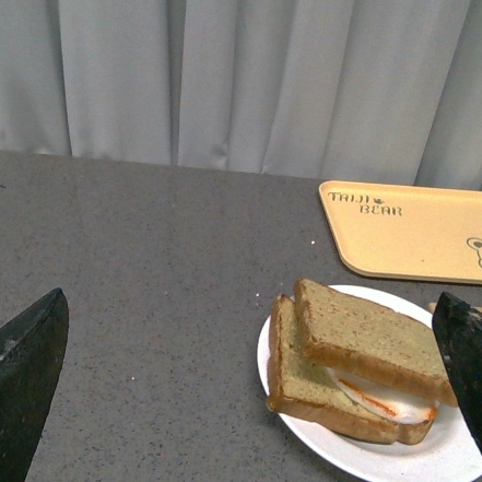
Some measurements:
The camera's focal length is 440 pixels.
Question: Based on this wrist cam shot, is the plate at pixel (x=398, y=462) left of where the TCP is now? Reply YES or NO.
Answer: NO

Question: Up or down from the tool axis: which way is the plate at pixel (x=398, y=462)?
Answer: Down

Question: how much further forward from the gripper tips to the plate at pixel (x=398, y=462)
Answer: About 108 mm

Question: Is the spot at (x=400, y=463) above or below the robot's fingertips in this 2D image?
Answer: Below

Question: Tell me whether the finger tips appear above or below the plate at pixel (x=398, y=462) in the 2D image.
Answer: Above

